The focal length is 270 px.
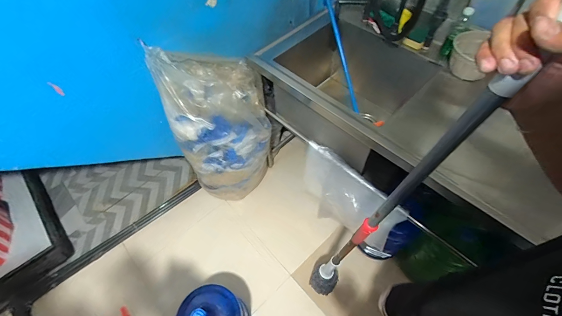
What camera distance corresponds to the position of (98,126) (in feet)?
3.862

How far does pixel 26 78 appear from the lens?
37.02 inches

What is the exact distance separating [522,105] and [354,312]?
135.1 cm

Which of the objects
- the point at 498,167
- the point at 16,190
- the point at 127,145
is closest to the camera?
the point at 498,167

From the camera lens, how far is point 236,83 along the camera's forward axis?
49.52 inches

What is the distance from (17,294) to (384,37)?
212.0 cm

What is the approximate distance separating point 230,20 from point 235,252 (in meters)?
1.166

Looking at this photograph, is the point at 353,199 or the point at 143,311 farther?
the point at 143,311

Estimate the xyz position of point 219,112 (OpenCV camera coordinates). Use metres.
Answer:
(-0.245, -0.184, 1.097)

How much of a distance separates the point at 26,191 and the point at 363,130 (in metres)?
1.771

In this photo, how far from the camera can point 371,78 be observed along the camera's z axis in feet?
4.247

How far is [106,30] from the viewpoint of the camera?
1.001 m

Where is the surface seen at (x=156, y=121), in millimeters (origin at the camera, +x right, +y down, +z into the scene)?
(-595, -172, 1307)

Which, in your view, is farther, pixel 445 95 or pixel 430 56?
pixel 430 56

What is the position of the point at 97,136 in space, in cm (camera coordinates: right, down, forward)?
(-80.3, -9.3, 119.6)

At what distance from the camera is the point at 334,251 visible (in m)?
1.494

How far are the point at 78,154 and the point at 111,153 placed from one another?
128 mm

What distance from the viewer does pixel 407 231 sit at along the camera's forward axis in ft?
3.732

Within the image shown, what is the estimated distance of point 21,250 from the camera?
4.482ft

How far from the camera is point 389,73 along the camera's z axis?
48.23 inches

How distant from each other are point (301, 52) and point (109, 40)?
88.0cm

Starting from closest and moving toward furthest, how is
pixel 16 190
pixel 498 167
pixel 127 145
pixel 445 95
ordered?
pixel 498 167 < pixel 445 95 < pixel 127 145 < pixel 16 190

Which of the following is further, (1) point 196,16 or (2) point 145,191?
(2) point 145,191
